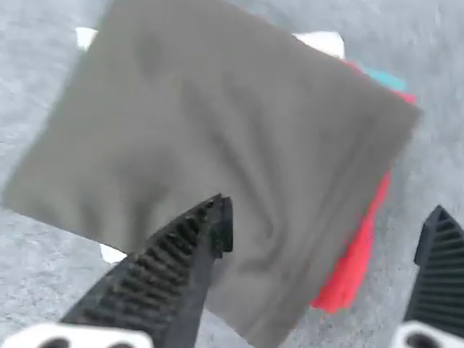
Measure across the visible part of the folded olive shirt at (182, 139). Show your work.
Actual size ≈ 16.9 cm
Edge pixels: (70, 76), (353, 235)
Size in pixels = sqrt((353 - 70)^2 + (235 - 76)^2) = 325 px
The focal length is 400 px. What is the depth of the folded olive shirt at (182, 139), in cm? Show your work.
Depth = focal length * actual size / size in pixels = 400 * 16.9 / 325 = 20.8 cm
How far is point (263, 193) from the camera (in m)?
0.217
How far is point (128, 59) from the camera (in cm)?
21.5
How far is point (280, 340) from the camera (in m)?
0.207
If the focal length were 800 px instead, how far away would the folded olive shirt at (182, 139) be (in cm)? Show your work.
Depth = focal length * actual size / size in pixels = 800 * 16.9 / 325 = 41.6 cm
